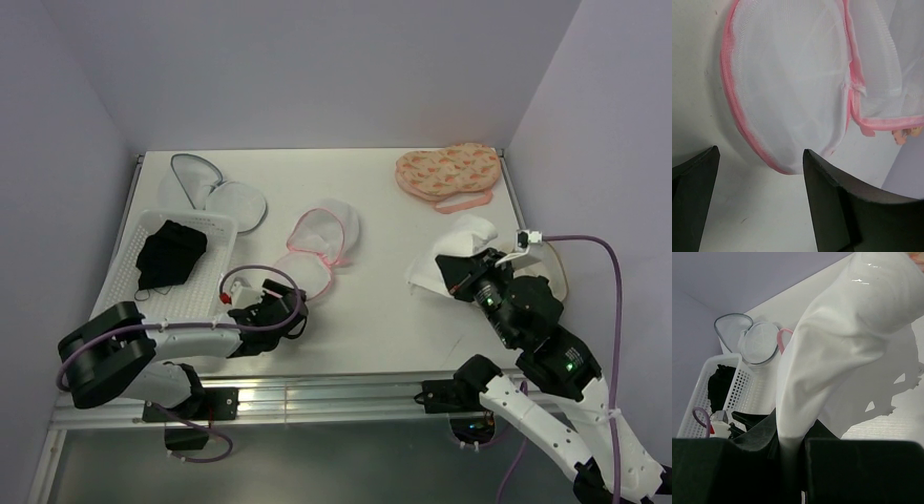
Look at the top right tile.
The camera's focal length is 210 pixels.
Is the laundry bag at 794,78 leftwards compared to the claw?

No.

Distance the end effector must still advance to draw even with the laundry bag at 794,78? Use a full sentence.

For the fingertips to be even with the laundry bag at 794,78, the arm must advance 75 millimeters.

